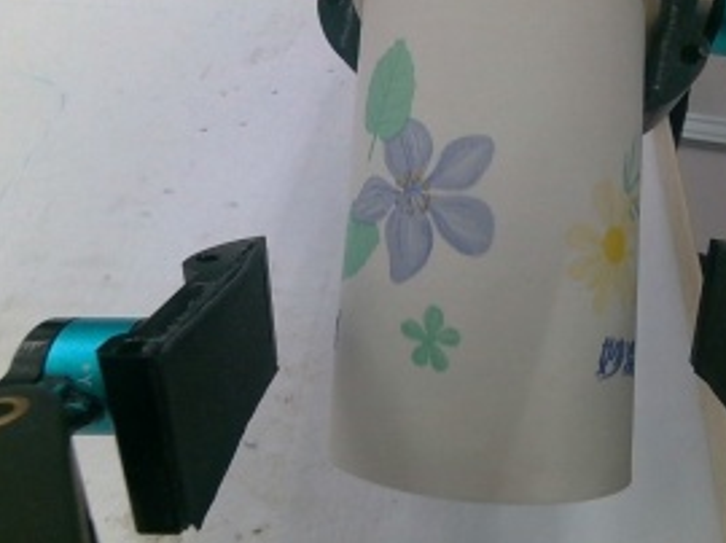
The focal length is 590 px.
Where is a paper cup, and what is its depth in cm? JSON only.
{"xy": [485, 372], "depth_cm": 8.3}
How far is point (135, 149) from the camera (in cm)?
28.3
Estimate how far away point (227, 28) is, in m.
0.34
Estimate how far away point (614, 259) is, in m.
0.09
